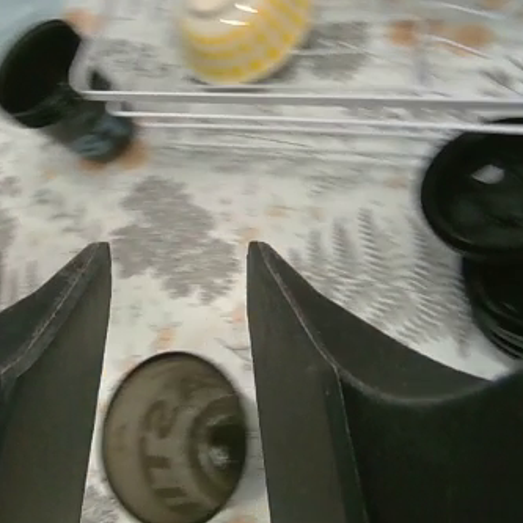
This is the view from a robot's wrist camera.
1. Of the right or left border of the picture, which does the lid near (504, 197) sit away from?
Left
2. Which side of the lid, left or right in the image, would need padding to protect it from a sideways knock against the black cup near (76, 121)?
Left
3. To move the black cup toward the frame edge it is already nearest, should the wrist yaw right or left?
Right
4. If the dish rack near (421, 54) were knocked straight sideways toward the farther of the photo's left and right edges, which edge would it head for, right or left?
Left
